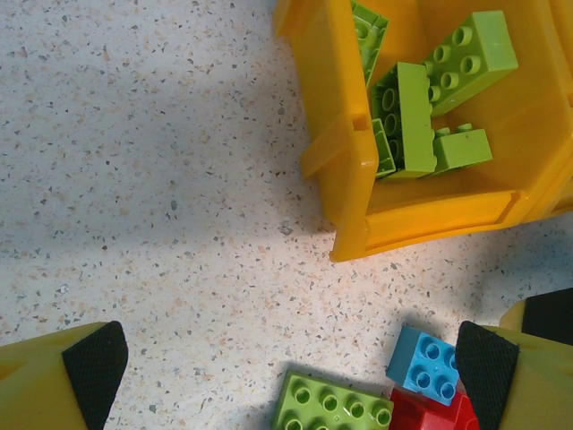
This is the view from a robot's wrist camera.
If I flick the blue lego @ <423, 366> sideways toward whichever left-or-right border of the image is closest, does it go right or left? Right.
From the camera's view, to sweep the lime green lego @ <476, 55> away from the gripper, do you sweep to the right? Yes.
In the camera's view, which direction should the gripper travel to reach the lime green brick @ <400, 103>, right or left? Right.
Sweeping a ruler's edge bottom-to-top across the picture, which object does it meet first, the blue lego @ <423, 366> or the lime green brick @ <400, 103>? The blue lego.
